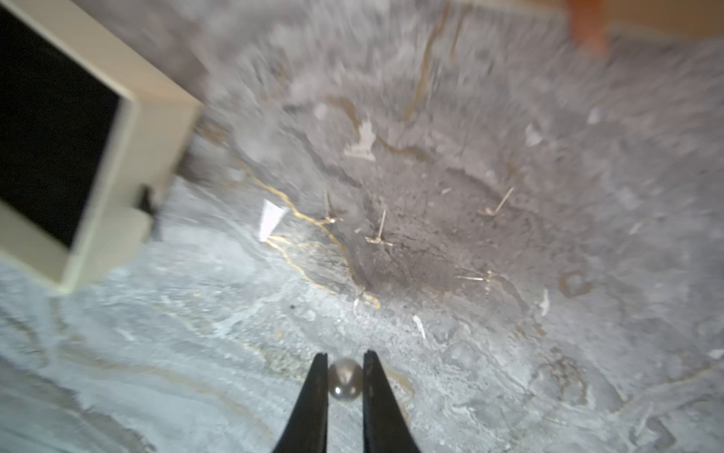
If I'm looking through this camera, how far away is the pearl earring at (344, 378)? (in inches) 3.3 inches or so.
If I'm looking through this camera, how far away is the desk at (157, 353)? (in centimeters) I'd say 14.4 centimeters.
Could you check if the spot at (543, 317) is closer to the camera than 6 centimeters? no
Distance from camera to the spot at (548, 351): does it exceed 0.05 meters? yes
